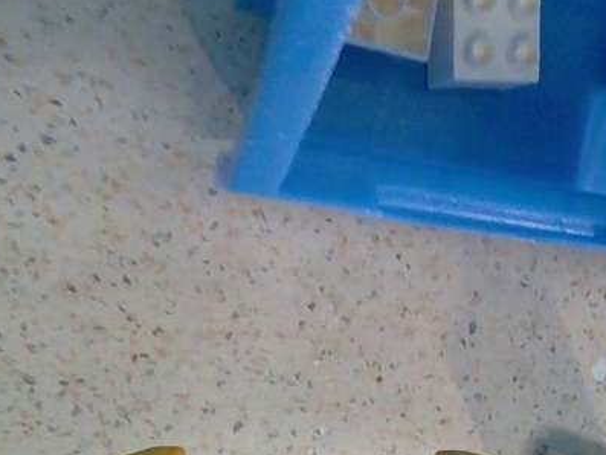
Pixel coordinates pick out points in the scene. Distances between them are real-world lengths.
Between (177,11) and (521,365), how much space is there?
0.18 m

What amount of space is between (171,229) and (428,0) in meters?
0.11

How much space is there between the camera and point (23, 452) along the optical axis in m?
0.19

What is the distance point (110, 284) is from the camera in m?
0.19

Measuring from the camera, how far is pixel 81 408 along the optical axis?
19.1 cm

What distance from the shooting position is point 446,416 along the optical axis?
224 millimetres

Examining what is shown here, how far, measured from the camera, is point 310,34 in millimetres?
101

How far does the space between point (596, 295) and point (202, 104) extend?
0.17 m

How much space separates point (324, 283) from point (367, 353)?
0.03m

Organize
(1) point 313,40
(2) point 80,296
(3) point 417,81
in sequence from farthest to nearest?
(3) point 417,81
(2) point 80,296
(1) point 313,40

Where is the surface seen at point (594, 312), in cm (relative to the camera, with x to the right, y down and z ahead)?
(11.8, 3.4, 23.8)

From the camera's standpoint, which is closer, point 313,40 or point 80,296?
point 313,40

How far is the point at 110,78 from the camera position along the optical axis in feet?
0.62

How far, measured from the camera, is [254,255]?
0.20 meters

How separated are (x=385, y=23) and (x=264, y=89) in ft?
0.27

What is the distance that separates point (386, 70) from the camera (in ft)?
0.69

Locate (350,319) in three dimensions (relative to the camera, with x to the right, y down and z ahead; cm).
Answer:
(1.7, 3.3, 21.2)

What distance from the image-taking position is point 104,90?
0.19 metres

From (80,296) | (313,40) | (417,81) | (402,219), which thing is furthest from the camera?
(417,81)

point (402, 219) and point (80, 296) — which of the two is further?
point (80, 296)

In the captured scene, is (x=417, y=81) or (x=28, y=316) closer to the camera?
(x=28, y=316)

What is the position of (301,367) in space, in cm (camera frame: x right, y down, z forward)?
(-0.1, 5.0, 20.9)

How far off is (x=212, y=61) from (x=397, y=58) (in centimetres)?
6.4
